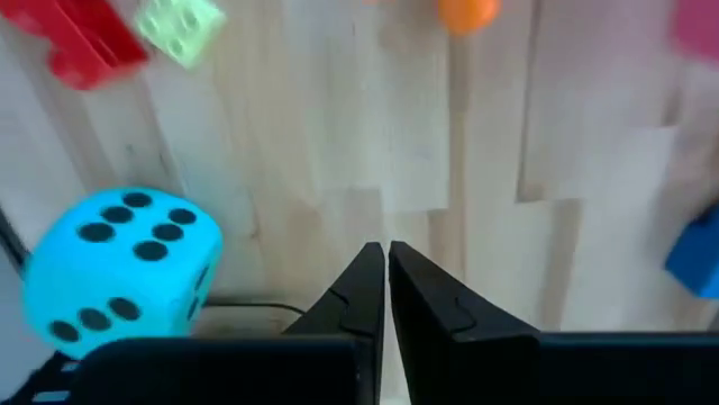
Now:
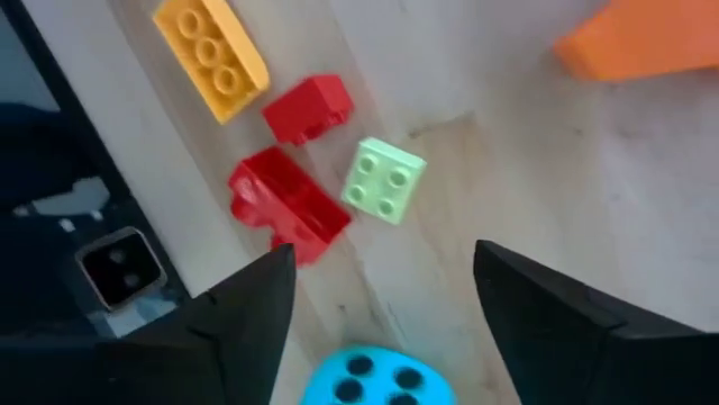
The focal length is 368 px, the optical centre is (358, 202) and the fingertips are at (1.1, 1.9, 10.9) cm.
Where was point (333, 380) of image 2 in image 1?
[104, 206]
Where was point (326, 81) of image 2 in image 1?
out of view
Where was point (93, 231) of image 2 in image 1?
out of view
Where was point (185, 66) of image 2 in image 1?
out of view
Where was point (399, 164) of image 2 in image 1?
[195, 6]
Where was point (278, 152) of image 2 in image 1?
out of view
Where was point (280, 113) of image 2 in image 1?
out of view
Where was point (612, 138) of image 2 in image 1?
[373, 45]
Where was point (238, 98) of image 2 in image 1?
out of view
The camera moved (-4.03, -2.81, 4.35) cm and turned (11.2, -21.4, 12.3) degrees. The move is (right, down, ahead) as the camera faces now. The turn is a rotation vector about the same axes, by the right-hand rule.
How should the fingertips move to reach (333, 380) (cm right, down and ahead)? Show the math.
In image 1: (104, 206)
Lens distortion: small
Without the rotation = (104, 206) rotated by (-11.2, 21.4, -12.3) degrees = (279, 307)
Shift in y = 307 − 380 = -73 px
Pixels from centre = 307 − 202 = 105 px
Depth = (focal length × move down − pixels from centre × move ahead) / shift = (368 × (-2.81) − 105 × 4.35) / (-73) = (-1034.08 − 456.75) / (-73) = -1490.83 / (-73) = 20.4 cm
Right of the camera = (x − centre x) × depth / focal length = (333 − 358) × 20.4 / 368 = -1.4 cm
Down from the camera = (y − centre y) × depth / focal length = (380 − 202) × 20.4 / 368 = 9.9 cm
Offset = (right, down, depth) − fingertips = (-1.4, 9.9, 20.4) − (1.1, 1.9, 10.9) = (-2.5, 8.0, 9.5) cm
Is that point where the fingertips would close? no
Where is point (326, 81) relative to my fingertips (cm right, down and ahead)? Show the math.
In image 1: out of view, so can't triangulate
Estimated depth ≈ 16.9 cm
Right of the camera = (x − centre x) × depth / focal length = (326 − 358) × 16.9 / 368 = -1.5 cm
Down from the camera = (y − centre y) × depth / focal length = (81 − 202) × 16.9 / 368 = -5.6 cm
Offset = (right, down, depth) − fingertips = (-1.5, -5.6, 16.9) − (1.1, 1.9, 10.9) = (-2.6, -7.5, 6.0) cm
Is that point where the fingertips would close? no
